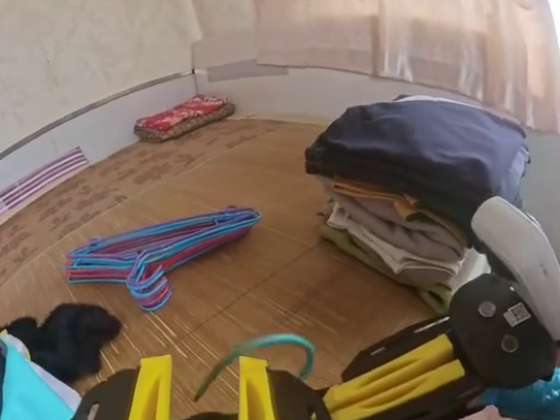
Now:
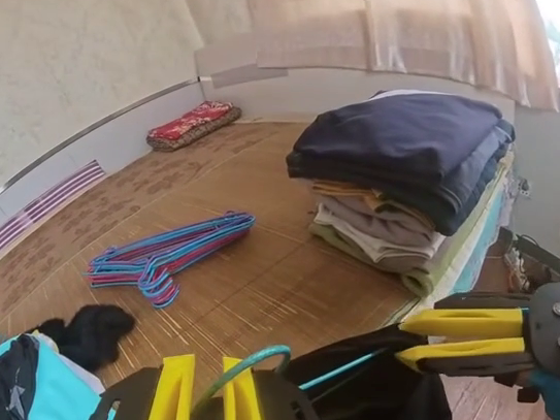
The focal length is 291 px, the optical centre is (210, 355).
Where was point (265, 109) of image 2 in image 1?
[260, 107]
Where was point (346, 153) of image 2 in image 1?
[380, 152]
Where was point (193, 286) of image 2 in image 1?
[189, 288]
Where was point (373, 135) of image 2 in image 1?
[410, 137]
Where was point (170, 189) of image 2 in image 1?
[159, 180]
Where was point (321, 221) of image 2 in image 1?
[334, 224]
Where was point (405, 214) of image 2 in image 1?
[437, 225]
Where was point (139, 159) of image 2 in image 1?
[125, 149]
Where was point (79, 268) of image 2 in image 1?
[56, 261]
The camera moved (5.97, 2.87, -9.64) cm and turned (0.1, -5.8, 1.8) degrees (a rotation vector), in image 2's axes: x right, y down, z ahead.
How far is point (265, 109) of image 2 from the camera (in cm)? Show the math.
Match in image 1: (260, 107)
Lens distortion: too large to triangulate
Depth by eye ≈ 174.5 cm
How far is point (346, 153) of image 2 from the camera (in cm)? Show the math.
Match in image 1: (380, 152)
Lens distortion: too large to triangulate
Depth by eye ≈ 44.7 cm
